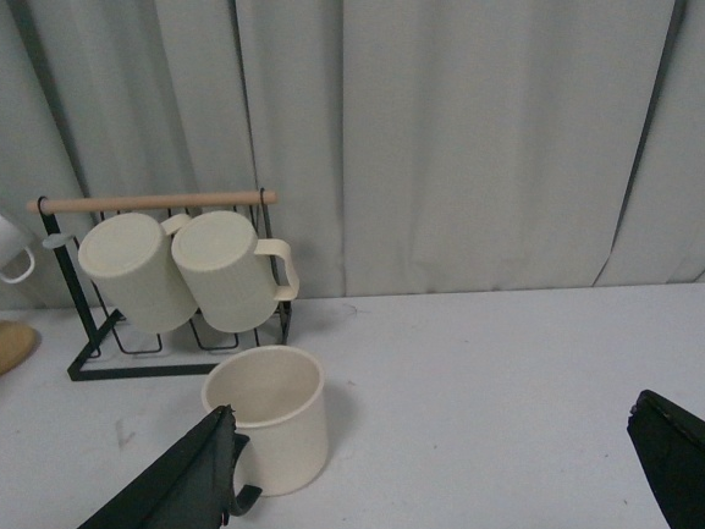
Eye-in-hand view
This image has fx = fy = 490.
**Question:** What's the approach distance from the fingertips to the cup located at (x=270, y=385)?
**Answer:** About 264 millimetres.

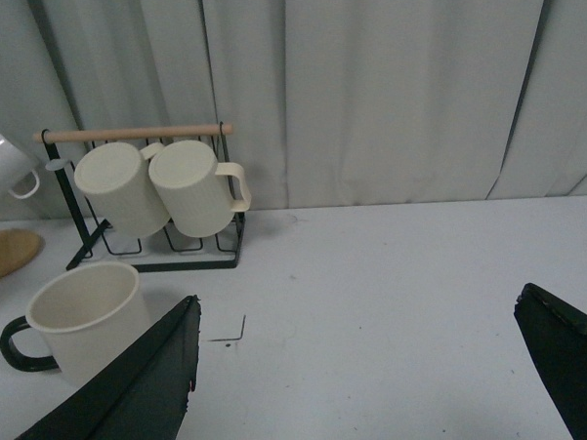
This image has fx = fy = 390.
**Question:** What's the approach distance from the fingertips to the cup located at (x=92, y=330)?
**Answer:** About 158 millimetres.

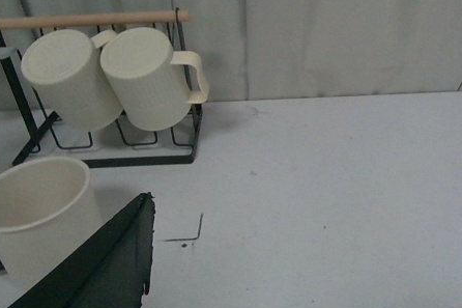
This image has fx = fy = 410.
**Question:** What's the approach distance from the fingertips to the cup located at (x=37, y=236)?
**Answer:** About 157 millimetres.

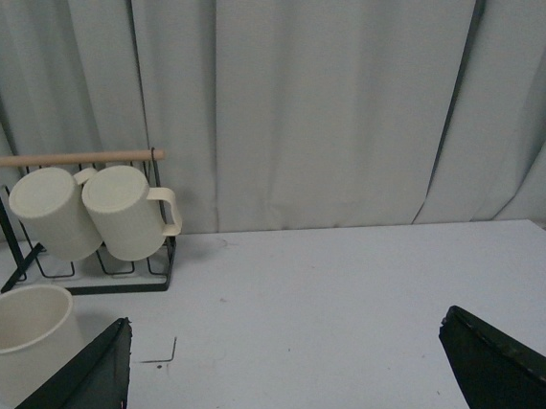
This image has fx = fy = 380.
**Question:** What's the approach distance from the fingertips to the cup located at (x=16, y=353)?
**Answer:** About 156 millimetres.

